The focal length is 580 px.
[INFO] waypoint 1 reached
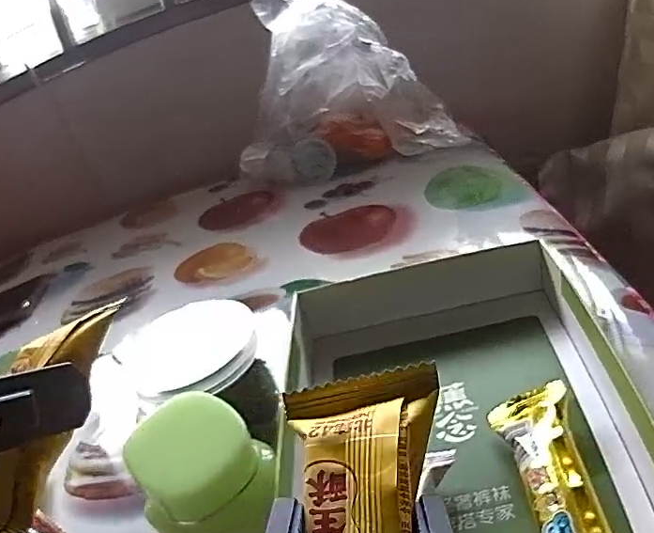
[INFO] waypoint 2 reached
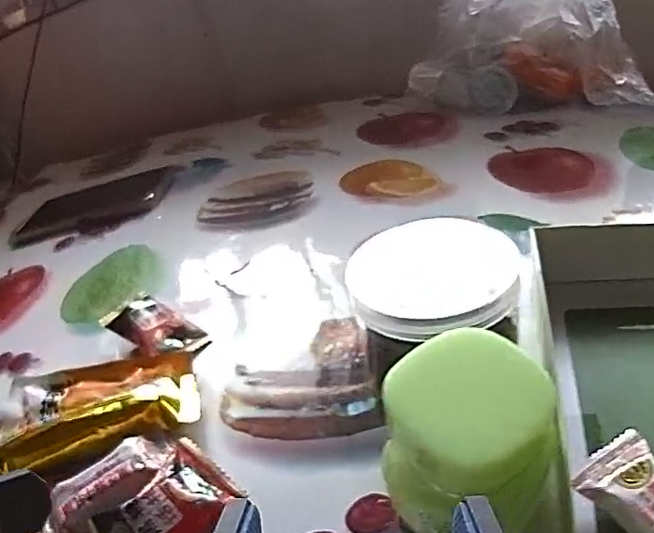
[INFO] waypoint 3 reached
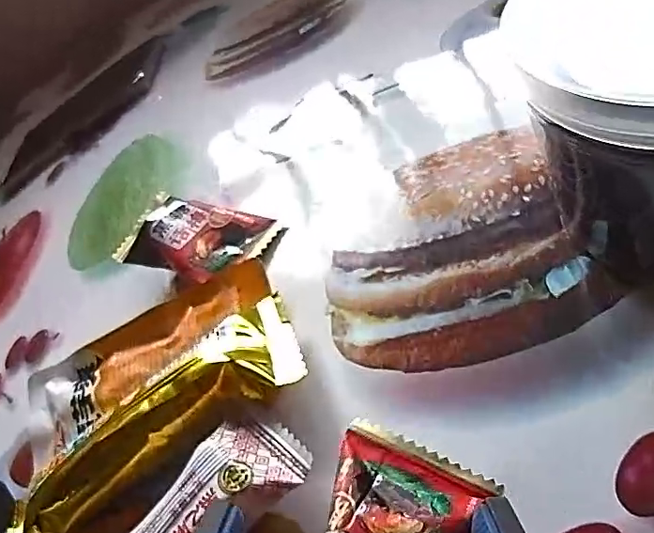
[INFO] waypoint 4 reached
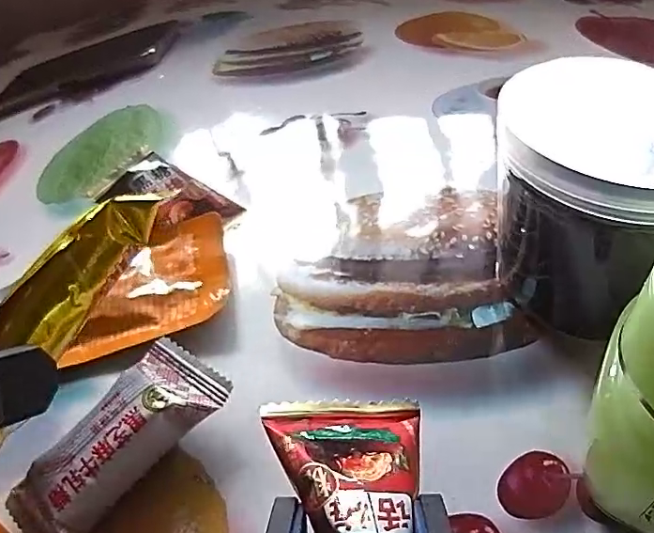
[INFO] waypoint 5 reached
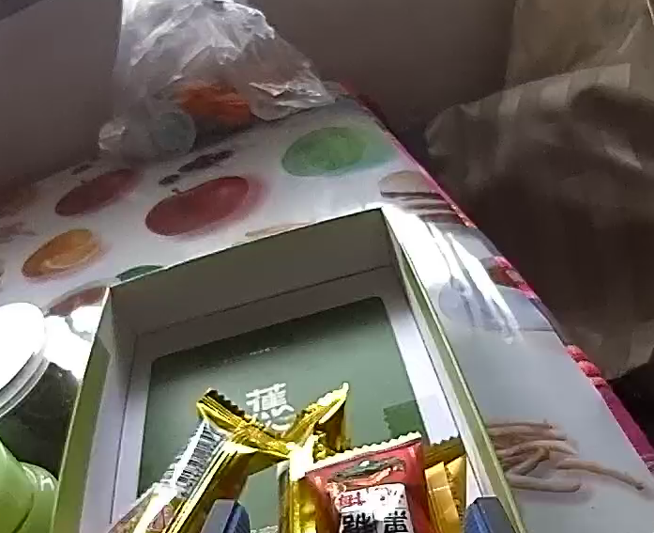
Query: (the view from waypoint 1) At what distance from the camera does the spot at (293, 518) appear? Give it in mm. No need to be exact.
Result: 105
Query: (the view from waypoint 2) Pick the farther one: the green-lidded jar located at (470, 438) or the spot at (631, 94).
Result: spot at (631, 94)
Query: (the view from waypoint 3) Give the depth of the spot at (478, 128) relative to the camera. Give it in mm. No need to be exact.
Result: 189
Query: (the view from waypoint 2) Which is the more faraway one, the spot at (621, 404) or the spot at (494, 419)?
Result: spot at (621, 404)
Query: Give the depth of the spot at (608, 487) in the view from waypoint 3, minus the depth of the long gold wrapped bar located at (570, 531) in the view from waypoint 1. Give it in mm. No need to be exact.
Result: -59
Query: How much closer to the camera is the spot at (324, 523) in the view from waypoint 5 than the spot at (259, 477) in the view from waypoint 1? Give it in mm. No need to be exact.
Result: 56
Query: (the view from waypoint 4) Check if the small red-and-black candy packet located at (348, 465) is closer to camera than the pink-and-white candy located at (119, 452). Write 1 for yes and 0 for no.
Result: 1
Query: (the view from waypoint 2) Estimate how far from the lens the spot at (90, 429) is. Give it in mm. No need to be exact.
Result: 247
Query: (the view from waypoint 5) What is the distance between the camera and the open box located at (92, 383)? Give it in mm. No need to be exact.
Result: 234
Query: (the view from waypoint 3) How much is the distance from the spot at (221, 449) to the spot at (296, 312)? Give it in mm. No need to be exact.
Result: 54
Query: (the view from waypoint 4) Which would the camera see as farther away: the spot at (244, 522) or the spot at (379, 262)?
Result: spot at (379, 262)
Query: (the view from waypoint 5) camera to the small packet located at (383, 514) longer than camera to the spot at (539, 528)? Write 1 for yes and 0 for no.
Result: 0
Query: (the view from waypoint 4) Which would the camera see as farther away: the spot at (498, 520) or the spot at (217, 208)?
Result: spot at (217, 208)
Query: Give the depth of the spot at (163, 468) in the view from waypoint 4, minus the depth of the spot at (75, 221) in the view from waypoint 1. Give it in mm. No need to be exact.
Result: -564
